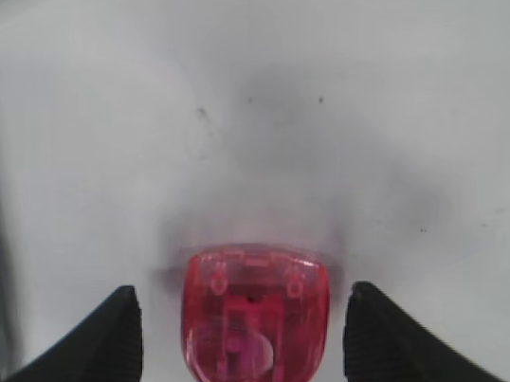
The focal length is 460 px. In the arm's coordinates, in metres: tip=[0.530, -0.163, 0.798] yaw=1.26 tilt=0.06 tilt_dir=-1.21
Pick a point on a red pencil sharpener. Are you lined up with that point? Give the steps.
Red pencil sharpener: at (256, 323)
Going straight down, the gripper lands at: (239, 297)
Offset right in the image ≈ 0.004 m
Offset up in the image ≈ -0.002 m
Image right, in the arm's axes = (cos(yaw), sin(yaw)) = (cos(1.26), sin(1.26)) = (0.306, 0.952)
Image up, in the arm's axes = (-sin(yaw), cos(yaw)) = (-0.952, 0.306)
Move = offset right · image right + offset up · image up = 0.004 · (0.306, 0.952) + (-0.002) · (-0.952, 0.306) = (0.003, 0.003) m
Target = tip + move = (0.530, -0.163) + (0.003, 0.003) = (0.533, -0.160) m
Length of the move = √(0.003² + 0.003²) = 0.004 m
Lined up (within 0.02 m)? 0.004 < 0.02, so yes
